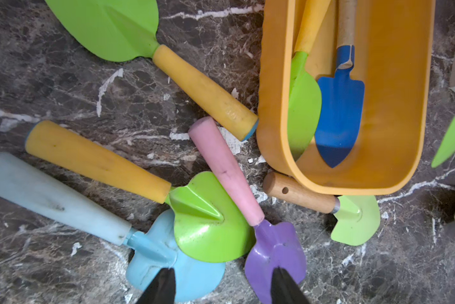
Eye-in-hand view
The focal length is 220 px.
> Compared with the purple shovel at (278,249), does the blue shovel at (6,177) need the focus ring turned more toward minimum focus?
Yes.
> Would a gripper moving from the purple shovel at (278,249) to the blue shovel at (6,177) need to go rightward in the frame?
No.
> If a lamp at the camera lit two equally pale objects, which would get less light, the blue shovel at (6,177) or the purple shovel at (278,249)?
The purple shovel.
